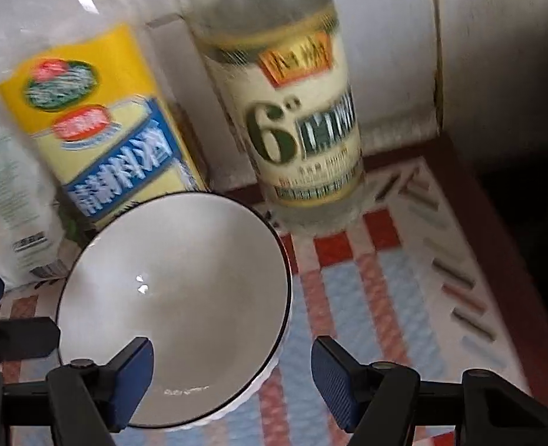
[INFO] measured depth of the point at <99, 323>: 8.3 inches
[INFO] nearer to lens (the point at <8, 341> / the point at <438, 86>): the point at <8, 341>
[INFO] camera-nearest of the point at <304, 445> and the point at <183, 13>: the point at <304, 445>
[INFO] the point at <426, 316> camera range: 8.8 inches
